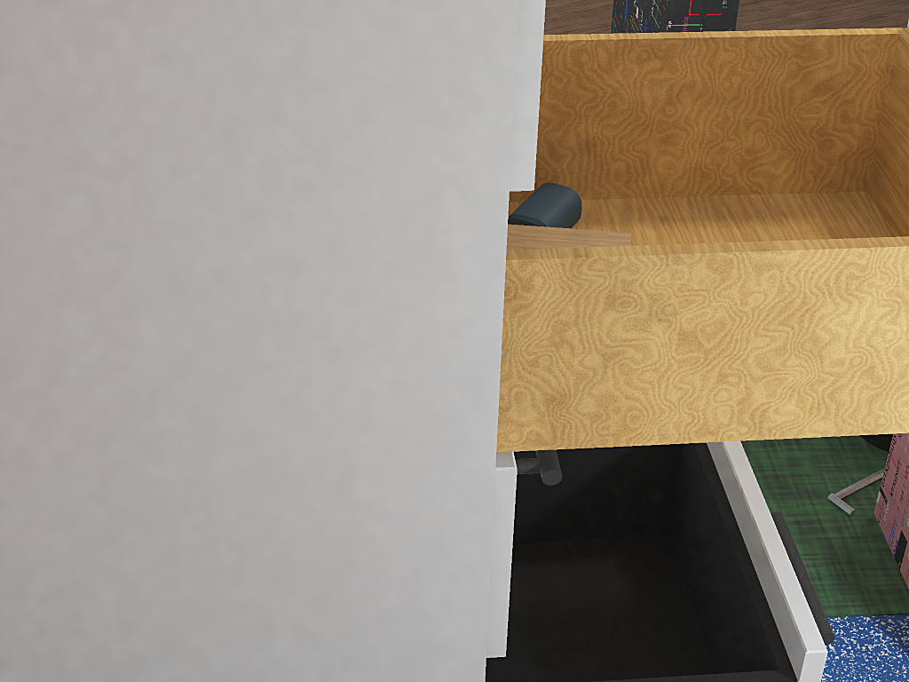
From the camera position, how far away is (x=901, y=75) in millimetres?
805

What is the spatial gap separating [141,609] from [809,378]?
1.070 ft

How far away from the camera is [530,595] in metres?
0.957

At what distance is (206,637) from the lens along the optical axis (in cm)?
69.2

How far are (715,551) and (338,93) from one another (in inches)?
18.33

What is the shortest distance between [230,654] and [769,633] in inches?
11.75

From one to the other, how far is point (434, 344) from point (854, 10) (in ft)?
11.476

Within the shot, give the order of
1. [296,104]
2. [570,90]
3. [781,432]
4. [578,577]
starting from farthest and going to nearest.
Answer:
[578,577], [570,90], [781,432], [296,104]

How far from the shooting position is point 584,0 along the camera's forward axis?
3.836 meters

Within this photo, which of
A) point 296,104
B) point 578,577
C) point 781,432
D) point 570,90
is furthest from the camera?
point 578,577

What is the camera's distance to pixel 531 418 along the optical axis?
649 mm

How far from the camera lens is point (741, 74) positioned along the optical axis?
80.9 cm

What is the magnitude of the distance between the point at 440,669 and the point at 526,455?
255 millimetres

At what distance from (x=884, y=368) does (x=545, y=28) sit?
10.258 ft

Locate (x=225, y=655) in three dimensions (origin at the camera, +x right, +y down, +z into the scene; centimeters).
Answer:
(-11.1, 15.2, 70.0)

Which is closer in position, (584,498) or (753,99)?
(753,99)

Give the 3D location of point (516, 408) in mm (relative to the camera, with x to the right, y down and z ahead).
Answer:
(28, 30, 645)

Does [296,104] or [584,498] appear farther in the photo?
[584,498]

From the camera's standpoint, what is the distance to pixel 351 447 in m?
0.634

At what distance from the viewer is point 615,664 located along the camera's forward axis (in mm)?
909

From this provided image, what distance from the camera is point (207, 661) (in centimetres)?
70.1

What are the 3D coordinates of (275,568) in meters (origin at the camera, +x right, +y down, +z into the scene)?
(-0.083, 0.106, 0.671)
